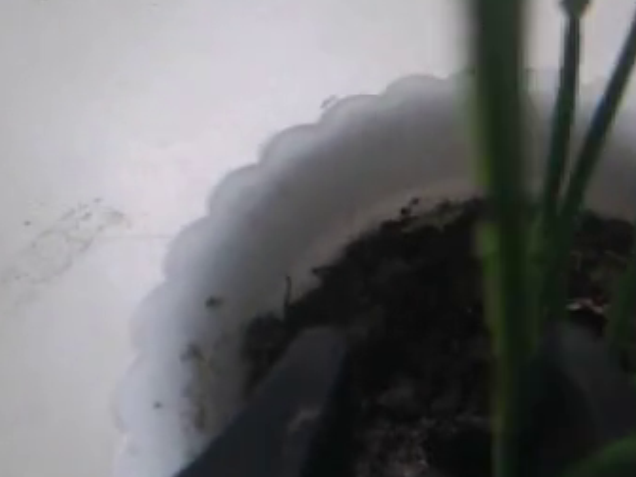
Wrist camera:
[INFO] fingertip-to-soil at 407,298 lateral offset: 7 millimetres left
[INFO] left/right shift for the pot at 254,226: 35 millimetres left
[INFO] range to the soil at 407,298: 182 millimetres
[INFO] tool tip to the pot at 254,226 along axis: 56 millimetres
